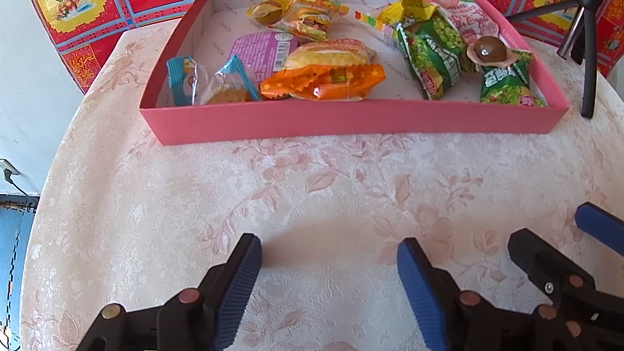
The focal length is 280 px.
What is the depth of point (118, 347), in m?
0.049
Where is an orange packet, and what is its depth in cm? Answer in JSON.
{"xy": [314, 82], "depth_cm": 11.2}
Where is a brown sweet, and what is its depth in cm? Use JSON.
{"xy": [488, 48], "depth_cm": 15.7}
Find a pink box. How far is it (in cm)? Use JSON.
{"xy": [174, 125], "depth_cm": 13.6}
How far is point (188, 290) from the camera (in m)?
0.078
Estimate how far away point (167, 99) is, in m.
0.156
